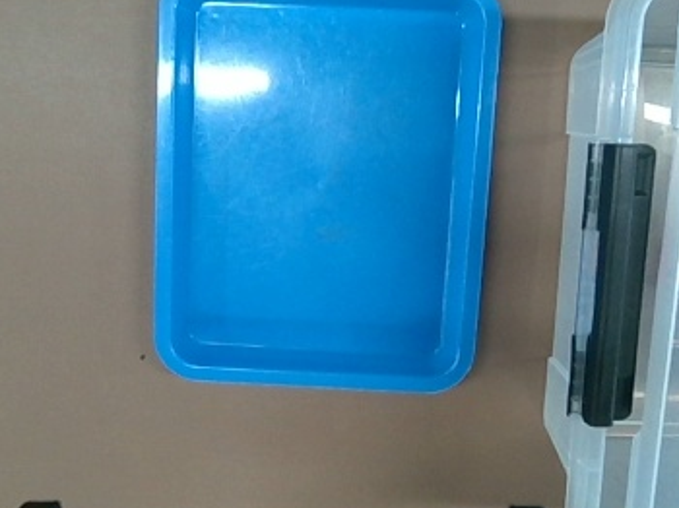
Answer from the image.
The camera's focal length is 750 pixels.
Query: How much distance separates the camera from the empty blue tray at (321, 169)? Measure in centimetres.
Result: ~62.4 centimetres
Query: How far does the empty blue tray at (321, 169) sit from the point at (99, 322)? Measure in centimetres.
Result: ~23.2 centimetres
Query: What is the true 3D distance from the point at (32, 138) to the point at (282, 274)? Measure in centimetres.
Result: ~23.6 centimetres
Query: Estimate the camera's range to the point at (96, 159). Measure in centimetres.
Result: ~62.3 centimetres
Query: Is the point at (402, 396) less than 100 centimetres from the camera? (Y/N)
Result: Y
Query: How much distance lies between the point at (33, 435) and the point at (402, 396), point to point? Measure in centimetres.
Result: ~32.9 centimetres
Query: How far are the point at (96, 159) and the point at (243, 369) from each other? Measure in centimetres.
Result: ~21.3 centimetres
